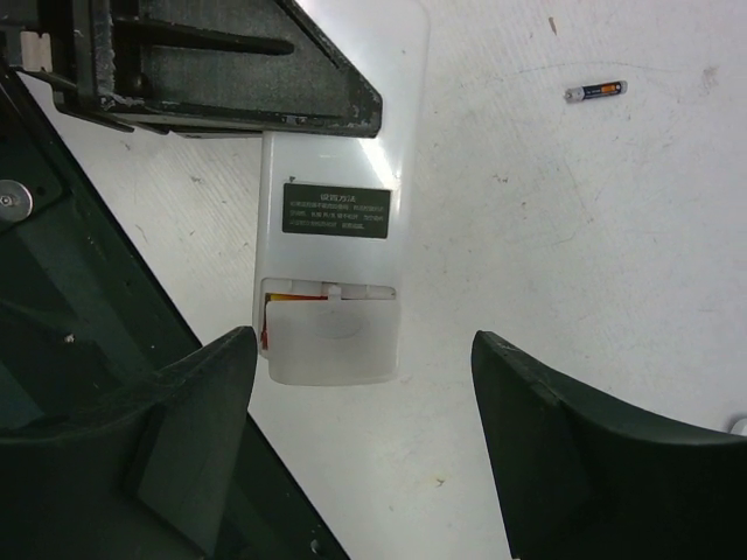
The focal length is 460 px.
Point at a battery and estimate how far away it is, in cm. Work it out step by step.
Position in the image: (613, 88)
Edge pixels: (565, 96), (627, 86)
Size in pixels = √((627 - 565)² + (96 - 86)²) = 63 px
Actual size ≈ 4.5 cm
Distance from the camera = focal length · actual size / size in pixels = 460 · 4.5 / 63 = 32.9 cm
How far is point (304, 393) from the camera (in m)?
0.378
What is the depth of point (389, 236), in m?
0.149
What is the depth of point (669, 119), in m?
0.349
